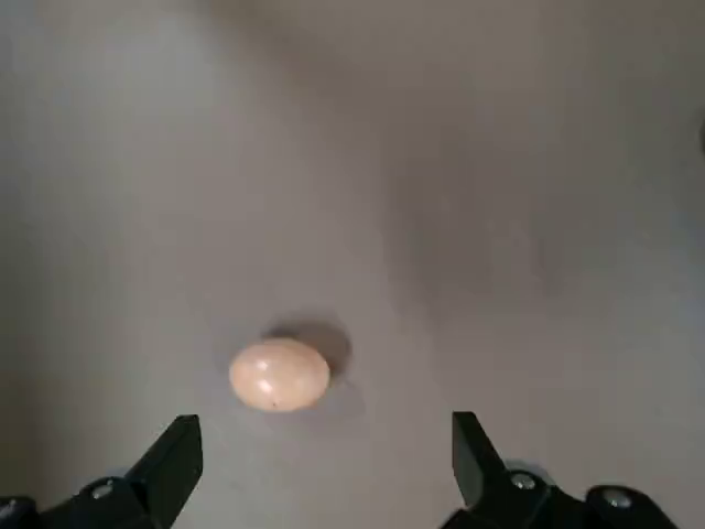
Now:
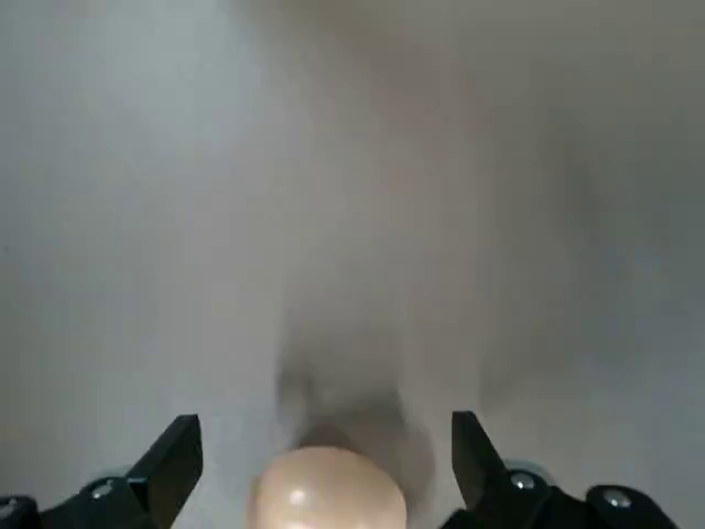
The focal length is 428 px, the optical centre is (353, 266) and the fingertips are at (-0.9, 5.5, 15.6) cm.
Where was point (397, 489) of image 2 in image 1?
[322, 358]
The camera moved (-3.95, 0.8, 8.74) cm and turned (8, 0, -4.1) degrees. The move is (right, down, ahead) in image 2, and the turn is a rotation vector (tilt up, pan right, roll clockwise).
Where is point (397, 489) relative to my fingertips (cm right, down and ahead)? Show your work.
In image 1: (322, 358)
Lens distortion: small
Corrected for the turn = (322, 358) rotated by (-8, 0, 4.1) degrees = (312, 420)
Parallax in x = 312 − 397 = -85 px
Pixels from centre = 312 − 353 = -41 px
Depth = (focal length × move right − pixels from centre × move ahead) / parallax = (428 × (-3.95) − (-41) × 8.74) / (-85) = (-1690.6 − (-358.34)) / (-85) = -1332.26 / (-85) = 15.7 cm
Right of the camera = (x − centre x) × depth / focal length = (397 − 353) × 15.7 / 428 = 1.6 cm
Down from the camera = (y − centre y) × depth / focal length = (489 − 266) × 15.7 / 428 = 8.2 cm
From the fingertips = (right, down, depth) − fingertips = (1.6, 8.2, 15.7) − (-0.9, 5.5, 15.6) = (2.5, 2.7, 0.1) cm
Between the fingers? no
